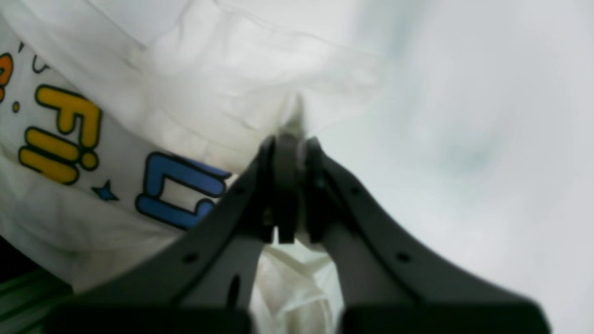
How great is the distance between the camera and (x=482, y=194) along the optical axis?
21.3 centimetres

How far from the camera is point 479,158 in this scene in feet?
0.697

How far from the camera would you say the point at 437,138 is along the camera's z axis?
0.698 feet

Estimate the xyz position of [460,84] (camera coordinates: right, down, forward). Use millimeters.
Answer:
(133, -68, 208)

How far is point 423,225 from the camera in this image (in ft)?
0.709

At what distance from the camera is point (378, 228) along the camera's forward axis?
0.069 meters

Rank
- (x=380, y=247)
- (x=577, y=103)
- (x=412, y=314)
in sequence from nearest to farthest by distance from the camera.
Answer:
(x=412, y=314), (x=380, y=247), (x=577, y=103)

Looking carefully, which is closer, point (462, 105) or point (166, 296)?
point (166, 296)

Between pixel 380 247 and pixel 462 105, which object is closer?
pixel 380 247

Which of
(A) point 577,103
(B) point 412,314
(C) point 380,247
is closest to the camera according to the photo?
(B) point 412,314

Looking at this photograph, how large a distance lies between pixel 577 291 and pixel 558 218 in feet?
0.212

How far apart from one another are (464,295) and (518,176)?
222mm

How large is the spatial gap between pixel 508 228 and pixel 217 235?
24.8 cm

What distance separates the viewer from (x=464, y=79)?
8.17 inches

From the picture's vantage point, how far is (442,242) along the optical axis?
216 mm

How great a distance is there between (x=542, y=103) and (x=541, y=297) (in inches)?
6.41

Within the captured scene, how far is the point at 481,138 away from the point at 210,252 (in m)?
0.235

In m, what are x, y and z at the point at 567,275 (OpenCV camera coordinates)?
(0.227, 0.091, 0.209)

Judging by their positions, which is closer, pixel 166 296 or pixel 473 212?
pixel 166 296

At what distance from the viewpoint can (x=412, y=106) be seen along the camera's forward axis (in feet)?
0.692

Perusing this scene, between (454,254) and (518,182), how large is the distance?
0.265ft

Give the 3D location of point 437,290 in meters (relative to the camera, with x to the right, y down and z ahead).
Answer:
(0.028, 0.024, 0.050)

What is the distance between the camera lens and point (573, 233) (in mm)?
208
